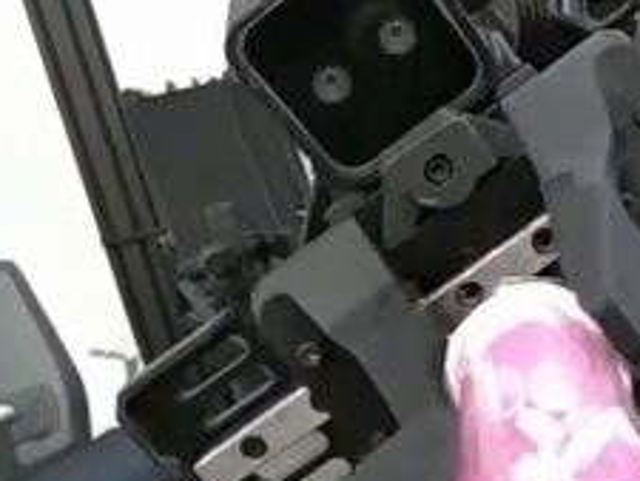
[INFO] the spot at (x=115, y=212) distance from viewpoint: 69.5 cm
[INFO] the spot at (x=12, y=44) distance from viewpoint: 402.7 cm
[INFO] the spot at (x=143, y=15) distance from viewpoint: 404.8 cm
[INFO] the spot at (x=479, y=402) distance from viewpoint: 10.6 cm
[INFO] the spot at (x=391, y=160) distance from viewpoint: 20.9 cm
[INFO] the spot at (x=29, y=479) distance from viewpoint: 268.9 cm
